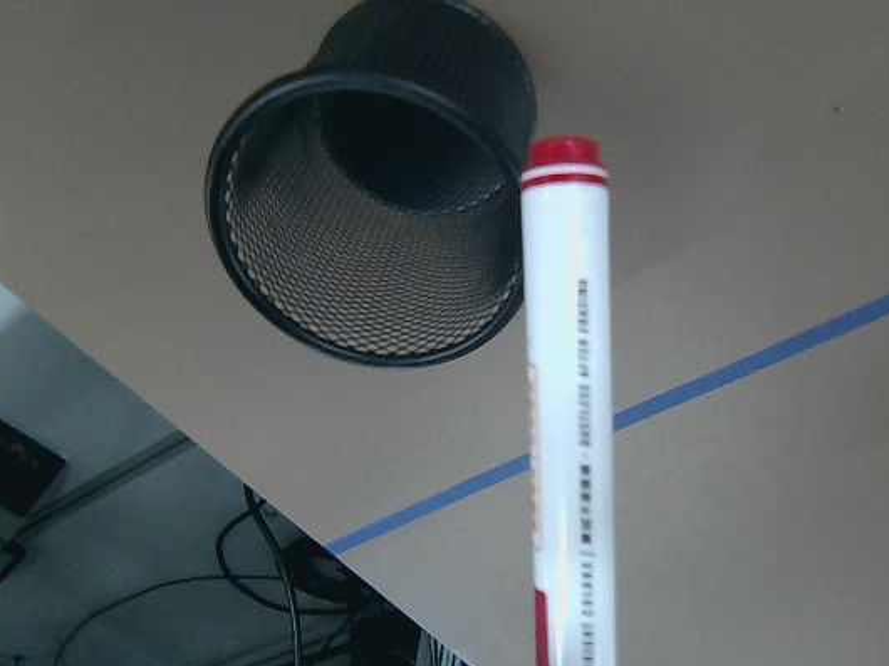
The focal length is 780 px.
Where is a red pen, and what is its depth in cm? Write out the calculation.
Pixel: (571, 453)
Opposite edges: (533, 472), (613, 470)
Span in the image = sqrt((613 - 533)^2 + (472 - 470)^2) = 80 px
True span: about 1.3 cm
Distance from the camera = focal length * true span / span in the image = 780 * 1.3 / 80 = 12.7 cm
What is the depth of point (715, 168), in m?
0.302
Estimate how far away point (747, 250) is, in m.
0.324
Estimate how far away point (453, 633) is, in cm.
51.3
